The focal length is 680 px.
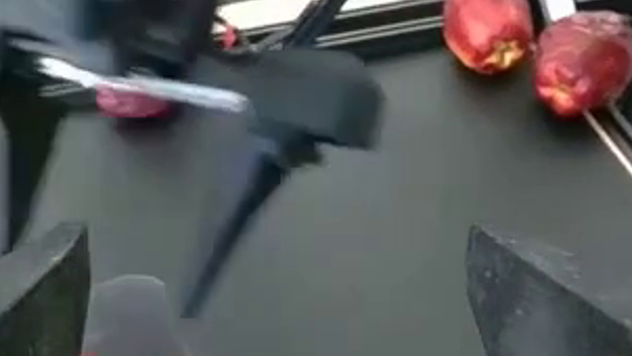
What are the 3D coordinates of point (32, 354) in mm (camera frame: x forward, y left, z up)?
(78, 34, -21)

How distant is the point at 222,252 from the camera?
0.24 meters

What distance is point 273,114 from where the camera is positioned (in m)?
0.21

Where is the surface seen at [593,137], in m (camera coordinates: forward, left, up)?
(0.564, -0.214, 0.033)

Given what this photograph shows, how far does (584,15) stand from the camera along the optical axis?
22.04 inches

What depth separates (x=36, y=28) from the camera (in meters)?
0.18

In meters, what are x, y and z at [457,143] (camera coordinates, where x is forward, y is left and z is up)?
(0.578, -0.113, 0.029)

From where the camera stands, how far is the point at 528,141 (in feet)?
1.86

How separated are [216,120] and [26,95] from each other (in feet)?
1.25

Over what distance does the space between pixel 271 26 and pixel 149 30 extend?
1.755 ft

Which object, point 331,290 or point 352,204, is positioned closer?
point 331,290

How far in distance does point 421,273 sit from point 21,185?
28.5 cm

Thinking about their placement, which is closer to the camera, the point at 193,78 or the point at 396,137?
the point at 193,78

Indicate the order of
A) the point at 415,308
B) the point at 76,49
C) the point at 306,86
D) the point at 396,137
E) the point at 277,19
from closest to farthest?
the point at 76,49 < the point at 306,86 < the point at 415,308 < the point at 396,137 < the point at 277,19

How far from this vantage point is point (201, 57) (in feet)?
0.77

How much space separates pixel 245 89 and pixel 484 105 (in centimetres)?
42.8

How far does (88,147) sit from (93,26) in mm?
475

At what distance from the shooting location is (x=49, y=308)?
0.272 feet

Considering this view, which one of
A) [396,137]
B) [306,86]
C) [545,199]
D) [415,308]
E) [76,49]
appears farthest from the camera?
[396,137]

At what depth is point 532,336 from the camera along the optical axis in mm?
94

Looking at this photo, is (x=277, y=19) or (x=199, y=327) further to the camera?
(x=277, y=19)

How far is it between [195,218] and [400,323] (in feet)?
0.61

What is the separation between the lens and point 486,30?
2.025ft
